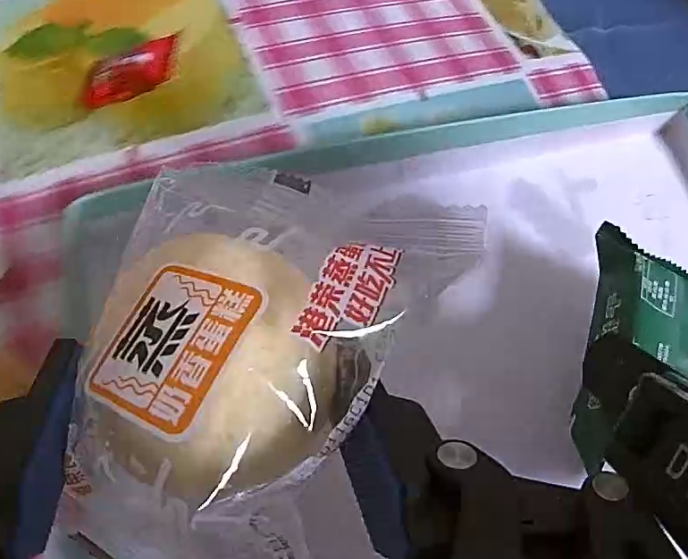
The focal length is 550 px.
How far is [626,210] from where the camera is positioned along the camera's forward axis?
22.9 cm

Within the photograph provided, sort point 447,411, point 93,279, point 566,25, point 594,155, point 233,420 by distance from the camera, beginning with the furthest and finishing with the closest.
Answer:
point 566,25 > point 594,155 > point 447,411 > point 93,279 > point 233,420

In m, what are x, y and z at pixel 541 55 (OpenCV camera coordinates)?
(0.108, -0.108, 0.254)

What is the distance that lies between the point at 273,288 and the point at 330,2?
19.7 cm

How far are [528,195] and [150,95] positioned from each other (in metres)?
0.162

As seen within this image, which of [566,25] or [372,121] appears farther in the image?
[566,25]

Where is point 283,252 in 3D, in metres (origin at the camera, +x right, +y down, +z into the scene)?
(-0.012, -0.005, 0.104)

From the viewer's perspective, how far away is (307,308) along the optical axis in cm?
9.9

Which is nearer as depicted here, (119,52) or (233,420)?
(233,420)

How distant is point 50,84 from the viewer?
0.648 ft

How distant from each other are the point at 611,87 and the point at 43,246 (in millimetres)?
282

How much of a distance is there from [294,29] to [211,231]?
16.4 cm

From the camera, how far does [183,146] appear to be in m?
0.199

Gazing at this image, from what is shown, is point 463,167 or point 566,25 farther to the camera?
point 566,25

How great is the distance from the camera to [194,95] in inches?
8.19

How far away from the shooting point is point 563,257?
213mm

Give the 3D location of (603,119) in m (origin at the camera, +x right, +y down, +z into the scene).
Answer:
(0.121, -0.066, 0.222)

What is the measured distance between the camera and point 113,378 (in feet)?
0.300

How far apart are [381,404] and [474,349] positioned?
9.8cm

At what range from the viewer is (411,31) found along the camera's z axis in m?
0.244

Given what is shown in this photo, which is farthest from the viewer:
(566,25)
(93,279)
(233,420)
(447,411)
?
(566,25)

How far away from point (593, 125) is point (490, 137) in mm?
62

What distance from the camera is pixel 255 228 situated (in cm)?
10.7
